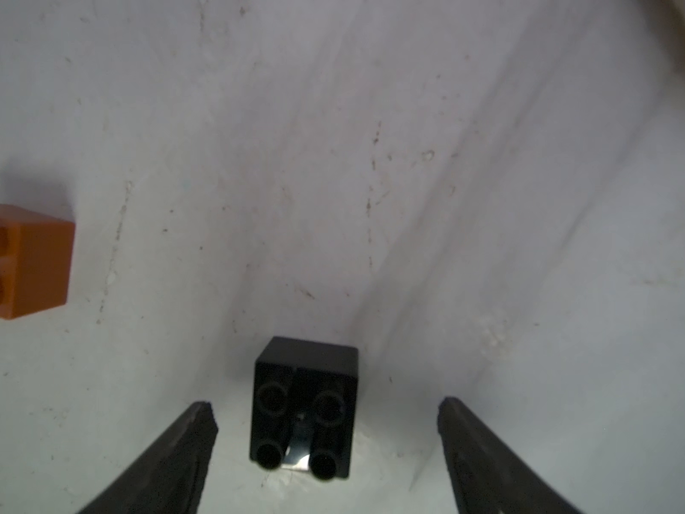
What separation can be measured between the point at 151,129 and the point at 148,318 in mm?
66

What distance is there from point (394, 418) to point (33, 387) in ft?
0.487

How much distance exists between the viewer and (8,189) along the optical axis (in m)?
0.105

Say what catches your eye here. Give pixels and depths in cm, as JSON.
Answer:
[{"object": "counter", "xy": [406, 177], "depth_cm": 9.7}, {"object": "black brick", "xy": [304, 409], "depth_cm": 8.6}]

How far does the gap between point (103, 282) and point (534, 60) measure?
0.166 metres

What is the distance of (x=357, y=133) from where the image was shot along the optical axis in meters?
0.096

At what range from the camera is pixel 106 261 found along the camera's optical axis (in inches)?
4.17

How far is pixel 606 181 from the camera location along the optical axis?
94 mm

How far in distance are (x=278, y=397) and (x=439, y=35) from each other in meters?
0.116

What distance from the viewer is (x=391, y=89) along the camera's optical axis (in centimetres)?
9.4

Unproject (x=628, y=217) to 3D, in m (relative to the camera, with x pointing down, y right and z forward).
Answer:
(-0.011, 0.088, 0.095)

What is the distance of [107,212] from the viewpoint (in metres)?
0.104

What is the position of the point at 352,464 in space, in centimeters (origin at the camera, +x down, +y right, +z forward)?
(7.2, 0.3, 10.9)

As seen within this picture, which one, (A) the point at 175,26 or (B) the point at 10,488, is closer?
(A) the point at 175,26

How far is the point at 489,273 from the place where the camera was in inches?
3.91

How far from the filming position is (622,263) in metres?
0.097
